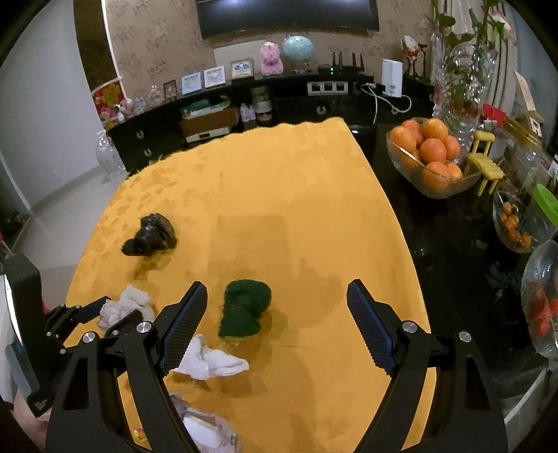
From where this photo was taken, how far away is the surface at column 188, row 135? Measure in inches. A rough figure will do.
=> 46
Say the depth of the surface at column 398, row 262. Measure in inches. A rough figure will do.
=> 8
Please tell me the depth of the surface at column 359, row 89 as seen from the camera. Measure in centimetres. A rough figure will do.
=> 101
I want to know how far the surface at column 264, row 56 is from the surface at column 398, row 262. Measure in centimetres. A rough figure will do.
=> 119
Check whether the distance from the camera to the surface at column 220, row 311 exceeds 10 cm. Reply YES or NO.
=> YES
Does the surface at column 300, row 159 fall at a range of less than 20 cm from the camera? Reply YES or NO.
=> NO
